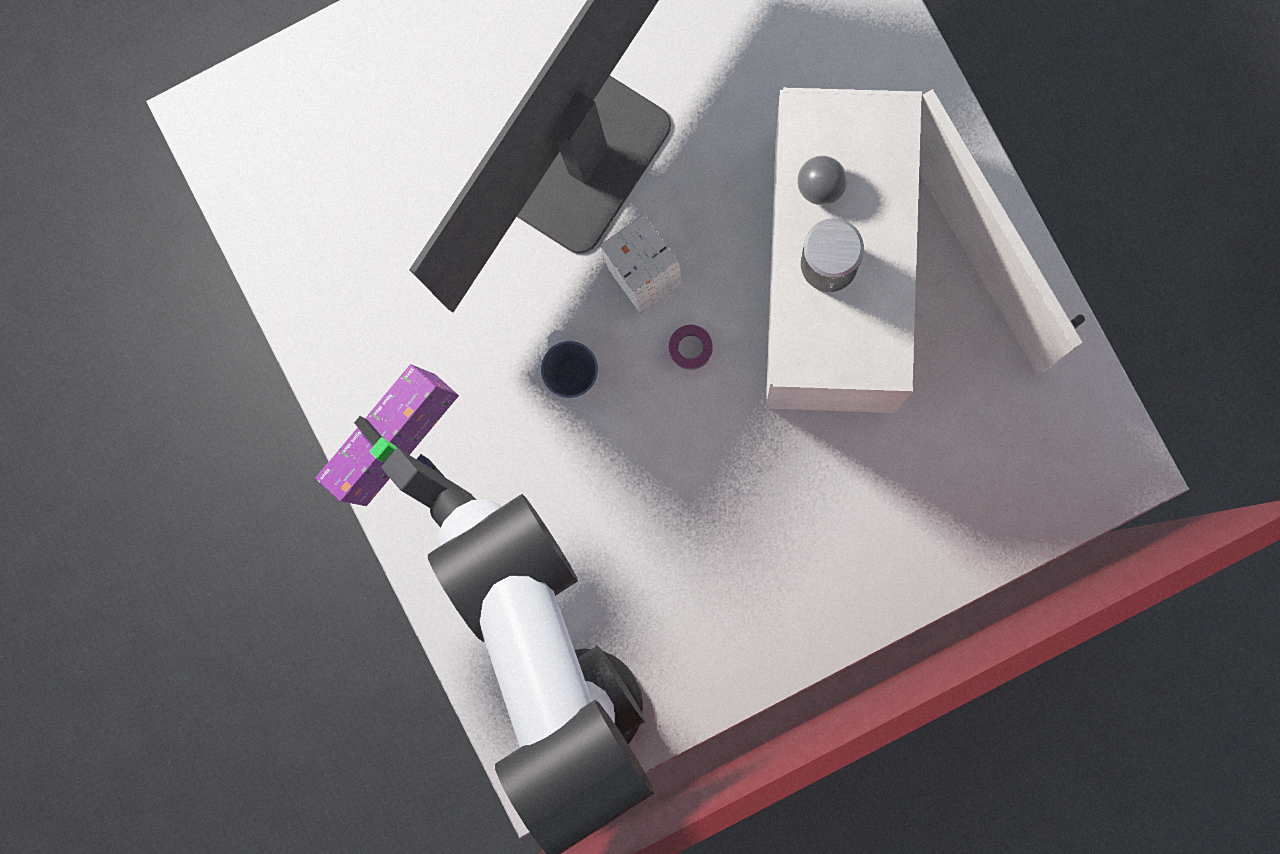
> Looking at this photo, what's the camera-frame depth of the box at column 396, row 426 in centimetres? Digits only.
246
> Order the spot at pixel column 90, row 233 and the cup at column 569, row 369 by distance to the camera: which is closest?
cup at column 569, row 369
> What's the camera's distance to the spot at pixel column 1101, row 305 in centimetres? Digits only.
368
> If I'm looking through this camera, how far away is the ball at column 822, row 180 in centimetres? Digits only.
248
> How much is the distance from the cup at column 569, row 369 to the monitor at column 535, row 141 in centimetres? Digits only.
39
